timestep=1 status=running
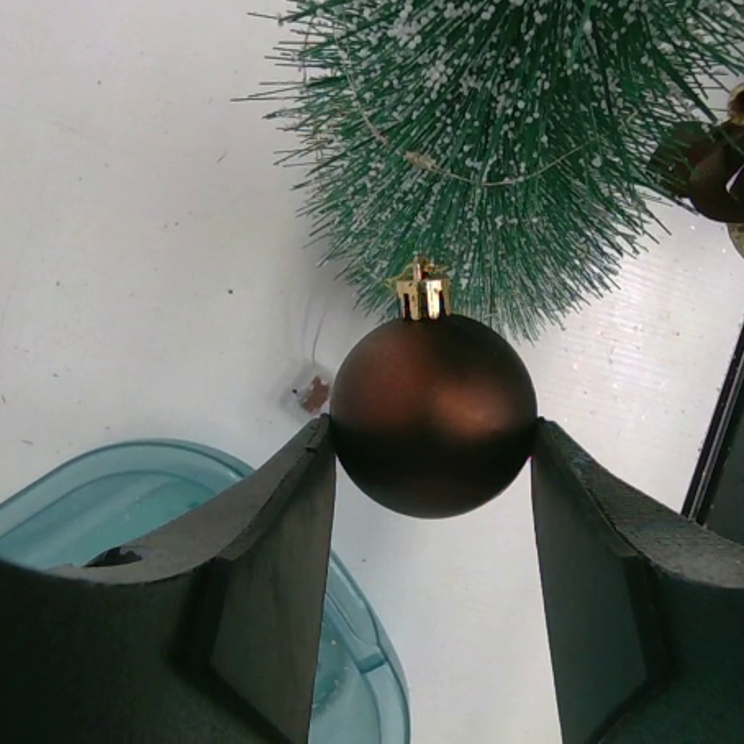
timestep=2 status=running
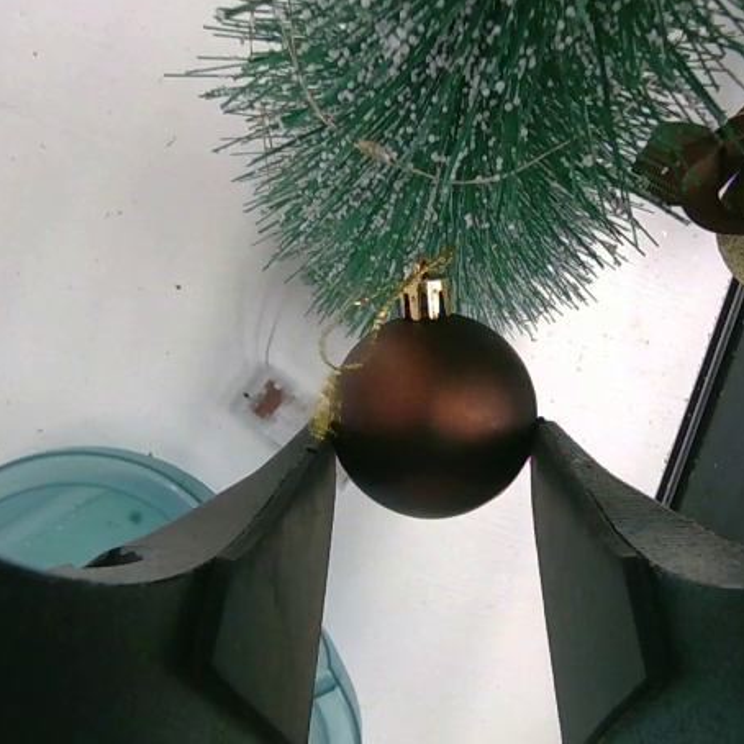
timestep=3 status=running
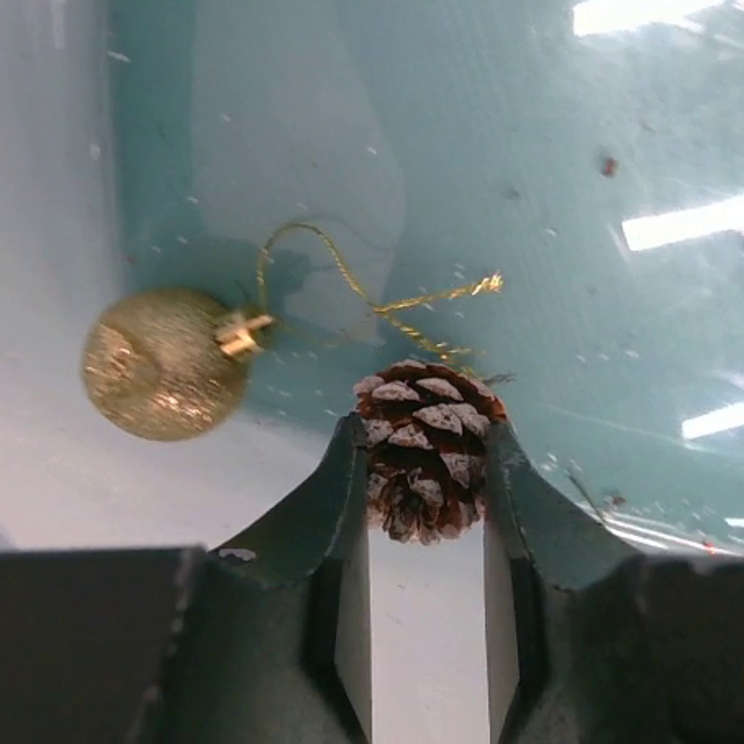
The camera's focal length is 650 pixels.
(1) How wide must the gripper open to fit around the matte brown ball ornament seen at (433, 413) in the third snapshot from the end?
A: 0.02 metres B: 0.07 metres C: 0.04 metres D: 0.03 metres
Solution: C
